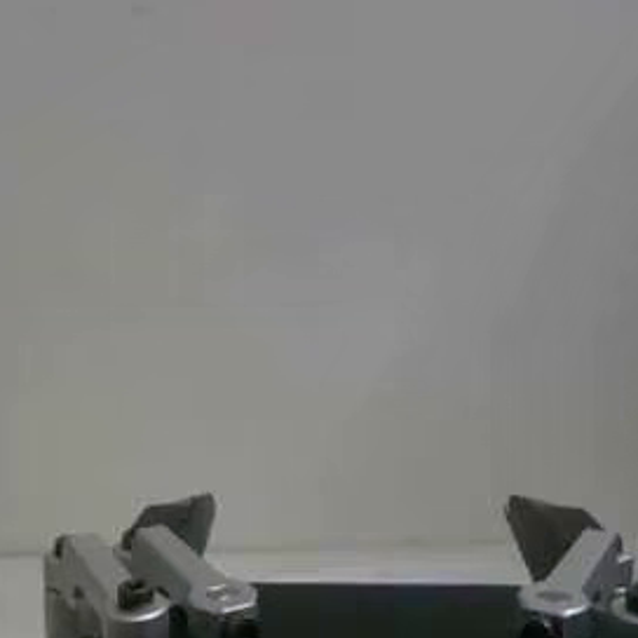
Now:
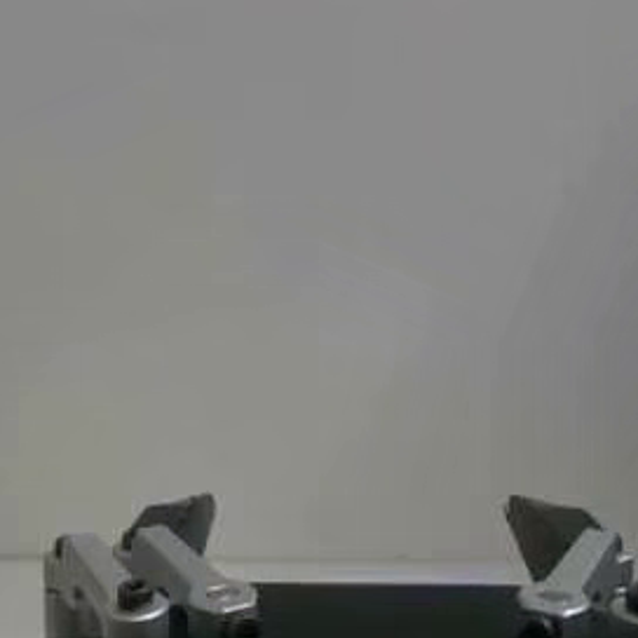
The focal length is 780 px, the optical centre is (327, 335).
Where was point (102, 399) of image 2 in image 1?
[103, 392]
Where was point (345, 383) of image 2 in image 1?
[350, 368]
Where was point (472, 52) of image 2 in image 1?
[471, 21]
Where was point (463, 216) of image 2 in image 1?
[466, 193]
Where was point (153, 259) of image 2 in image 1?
[150, 247]
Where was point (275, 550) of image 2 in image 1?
[284, 539]
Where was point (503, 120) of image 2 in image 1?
[505, 91]
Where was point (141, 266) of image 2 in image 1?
[138, 254]
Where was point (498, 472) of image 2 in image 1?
[509, 454]
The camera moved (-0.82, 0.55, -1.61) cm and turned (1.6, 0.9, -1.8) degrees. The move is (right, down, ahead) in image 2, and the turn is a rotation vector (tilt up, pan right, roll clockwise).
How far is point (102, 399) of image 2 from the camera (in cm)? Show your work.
Same point in image 1: (103, 392)
Lens distortion: small
Without the rotation = (103, 392) rotated by (-1.6, -0.9, 1.8) degrees = (87, 407)
Shift in x = 87 − 102 = -15 px
Pixels from centre = 87 − 327 = -240 px
Depth = (focal length × move right − pixels from centre × move ahead) / shift = (780 × (-0.82) − (-240) × (-1.61)) / (-15) = (-639.6 − 386.4) / (-15) = -1026 / (-15) = 68.4 cm
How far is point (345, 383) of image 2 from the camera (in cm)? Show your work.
Same point in image 1: (350, 368)
Lens distortion: small
Without the rotation = (350, 368) rotated by (-1.6, -0.9, 1.8) degrees = (336, 390)
Shift in x = 336 − 345 = -9 px, too small to triangulate
Depth ≈ 68.3 cm
